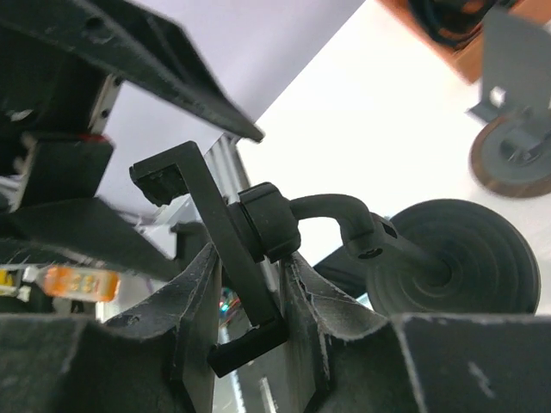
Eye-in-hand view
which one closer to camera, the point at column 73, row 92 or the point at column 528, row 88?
The point at column 73, row 92 is closer to the camera.
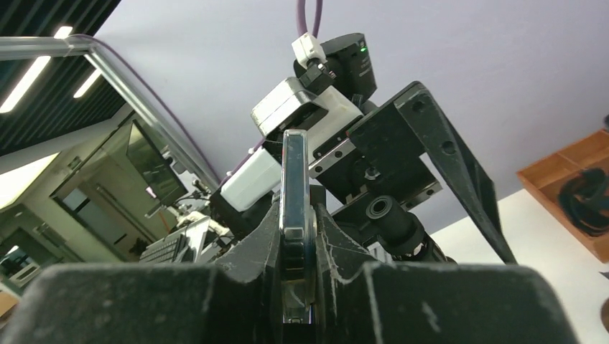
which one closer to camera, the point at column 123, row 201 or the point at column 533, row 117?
The point at column 533, row 117 is closer to the camera.
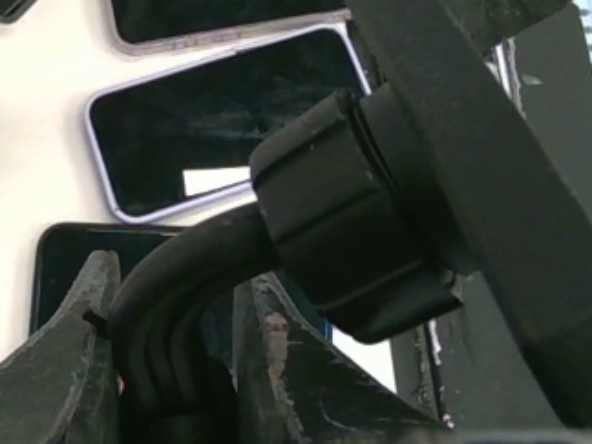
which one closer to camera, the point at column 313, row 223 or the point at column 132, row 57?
The point at column 313, row 223 is closer to the camera.
